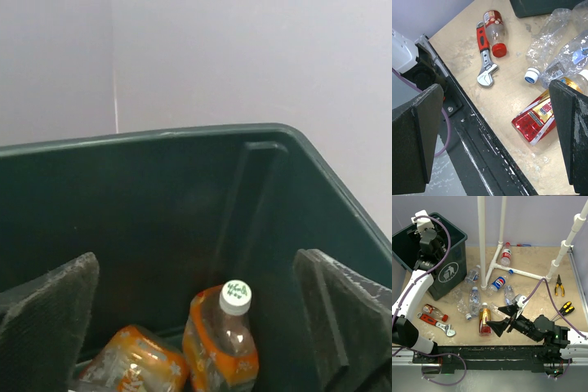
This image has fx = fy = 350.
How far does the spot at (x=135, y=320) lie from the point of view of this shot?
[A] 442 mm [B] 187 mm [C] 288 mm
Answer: A
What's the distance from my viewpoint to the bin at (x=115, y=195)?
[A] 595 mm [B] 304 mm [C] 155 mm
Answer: B
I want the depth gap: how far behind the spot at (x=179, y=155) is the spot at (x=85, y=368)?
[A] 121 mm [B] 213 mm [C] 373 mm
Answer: A
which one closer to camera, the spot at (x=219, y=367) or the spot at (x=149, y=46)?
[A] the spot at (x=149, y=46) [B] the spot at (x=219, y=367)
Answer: B
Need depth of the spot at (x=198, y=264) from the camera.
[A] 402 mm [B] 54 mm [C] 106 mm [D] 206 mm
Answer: A
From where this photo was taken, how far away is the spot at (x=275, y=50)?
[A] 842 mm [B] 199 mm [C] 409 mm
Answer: C
